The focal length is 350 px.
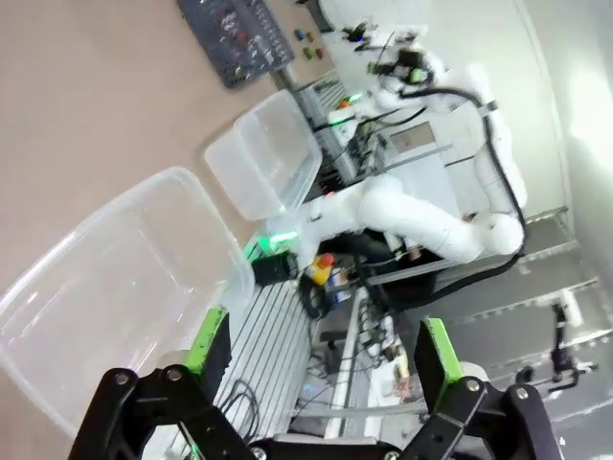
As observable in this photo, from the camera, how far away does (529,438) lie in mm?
67

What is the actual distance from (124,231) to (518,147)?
11.671ft

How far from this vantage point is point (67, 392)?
0.961ft

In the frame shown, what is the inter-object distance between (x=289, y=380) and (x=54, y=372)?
0.71 metres

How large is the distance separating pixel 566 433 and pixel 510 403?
277.5cm

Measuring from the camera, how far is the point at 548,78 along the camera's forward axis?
2.47 m

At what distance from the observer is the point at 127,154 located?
0.47m

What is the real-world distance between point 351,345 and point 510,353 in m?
2.19

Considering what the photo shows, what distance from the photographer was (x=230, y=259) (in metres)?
0.50

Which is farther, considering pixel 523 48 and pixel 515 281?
pixel 515 281

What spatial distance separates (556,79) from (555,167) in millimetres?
955

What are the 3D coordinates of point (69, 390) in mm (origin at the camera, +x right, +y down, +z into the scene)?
(-265, 173, 296)

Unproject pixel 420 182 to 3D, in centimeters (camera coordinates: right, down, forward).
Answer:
(75.9, -34.9, 221.2)

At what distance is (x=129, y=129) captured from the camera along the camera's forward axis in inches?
18.85

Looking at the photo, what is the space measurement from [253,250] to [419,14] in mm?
2781

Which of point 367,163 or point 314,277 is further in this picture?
point 367,163

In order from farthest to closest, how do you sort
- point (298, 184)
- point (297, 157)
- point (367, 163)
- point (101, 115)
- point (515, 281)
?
1. point (515, 281)
2. point (367, 163)
3. point (297, 157)
4. point (298, 184)
5. point (101, 115)

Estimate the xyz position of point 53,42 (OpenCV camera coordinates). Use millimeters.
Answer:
(-375, -285, 356)

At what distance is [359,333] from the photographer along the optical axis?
1.13 meters

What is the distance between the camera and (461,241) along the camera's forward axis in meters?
0.80

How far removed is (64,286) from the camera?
1.091ft

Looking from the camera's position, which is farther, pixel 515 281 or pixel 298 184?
pixel 515 281

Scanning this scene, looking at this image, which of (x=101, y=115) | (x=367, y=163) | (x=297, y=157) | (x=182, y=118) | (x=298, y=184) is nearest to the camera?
(x=101, y=115)
